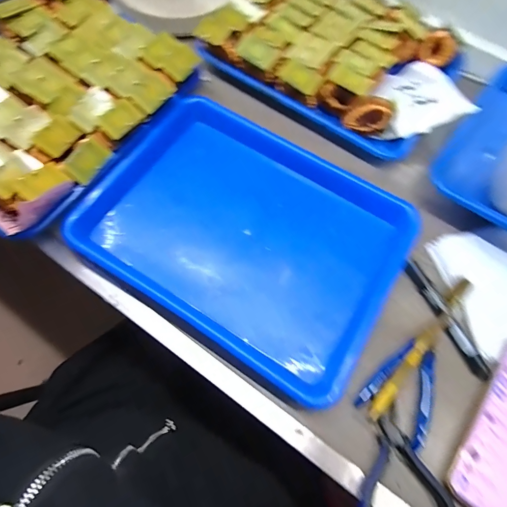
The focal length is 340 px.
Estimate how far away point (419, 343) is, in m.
0.335
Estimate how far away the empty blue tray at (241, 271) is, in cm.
39.5
